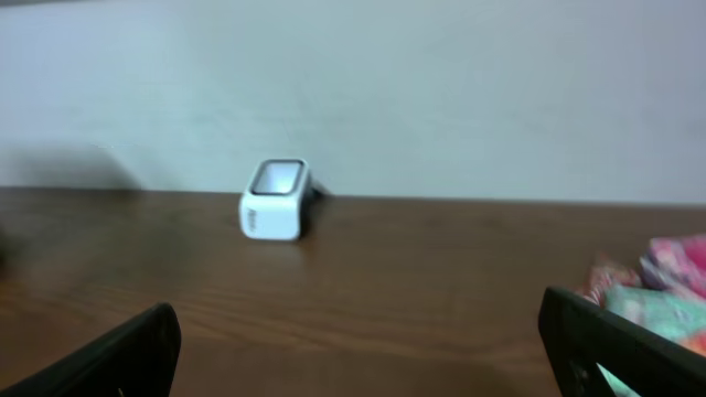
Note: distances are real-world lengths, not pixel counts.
Next, the distance between the spot at x=415, y=279 and the spot at x=490, y=143.
=> Just about 10.8 inches.
The spot at x=596, y=274 — depth?
=> Its depth is about 15.3 inches.
dist the spot at x=186, y=279 to the spot at x=266, y=124?
=> Somewhere around 11.7 inches.
Is it the spot at x=186, y=85 or the spot at x=415, y=279 that's closer to the camera?
=> It looks like the spot at x=415, y=279 is nearer.
Tell me if the spot at x=490, y=143 is nearer to the camera than 12 inches. (yes/no)
=> no
I need the actual distance from the spot at x=596, y=274 to the spot at x=186, y=85, not the on-screen one.
=> Roughly 26.1 inches.
camera to the spot at x=186, y=279 distance pls
=> The camera is 17.7 inches from the spot at x=186, y=279.
What's the range from the camera to the spot at x=266, y=124?
=> Roughly 24.6 inches from the viewpoint.
